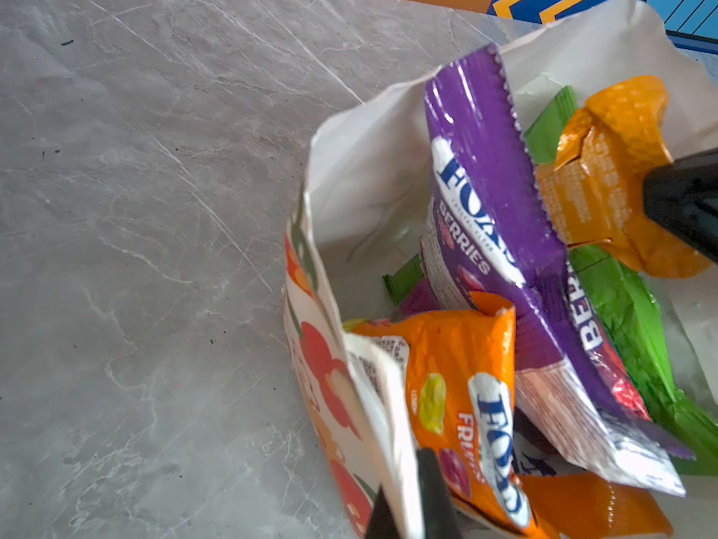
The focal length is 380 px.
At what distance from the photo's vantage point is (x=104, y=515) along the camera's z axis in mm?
295

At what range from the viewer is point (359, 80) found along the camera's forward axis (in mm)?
465

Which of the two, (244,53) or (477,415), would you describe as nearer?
(477,415)

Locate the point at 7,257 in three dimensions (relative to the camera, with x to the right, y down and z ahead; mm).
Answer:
(-275, -10, 350)

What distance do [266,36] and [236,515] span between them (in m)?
0.460

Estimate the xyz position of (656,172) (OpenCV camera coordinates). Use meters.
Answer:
(0.099, -0.030, 0.113)

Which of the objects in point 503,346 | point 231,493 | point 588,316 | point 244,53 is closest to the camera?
point 503,346

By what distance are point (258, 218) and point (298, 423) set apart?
0.179 m

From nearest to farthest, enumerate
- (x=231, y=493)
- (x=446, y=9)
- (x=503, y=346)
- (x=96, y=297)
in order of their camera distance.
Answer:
(x=503, y=346), (x=231, y=493), (x=96, y=297), (x=446, y=9)

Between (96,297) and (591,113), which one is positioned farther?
(96,297)

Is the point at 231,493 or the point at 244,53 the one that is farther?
the point at 244,53

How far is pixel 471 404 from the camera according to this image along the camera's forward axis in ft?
0.345

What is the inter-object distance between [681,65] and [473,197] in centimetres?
12.2

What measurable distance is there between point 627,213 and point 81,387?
1.214 ft

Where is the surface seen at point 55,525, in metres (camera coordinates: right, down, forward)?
(-0.195, 0.156, 0.291)

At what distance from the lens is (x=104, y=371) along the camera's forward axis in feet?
1.071

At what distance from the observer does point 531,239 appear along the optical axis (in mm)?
99

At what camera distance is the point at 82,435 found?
1.017ft

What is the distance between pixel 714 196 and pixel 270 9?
1.737ft

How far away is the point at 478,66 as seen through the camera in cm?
9.1

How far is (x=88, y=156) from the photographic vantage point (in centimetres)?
38.9

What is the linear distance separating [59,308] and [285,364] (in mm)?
177

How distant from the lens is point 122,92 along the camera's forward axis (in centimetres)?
41.9
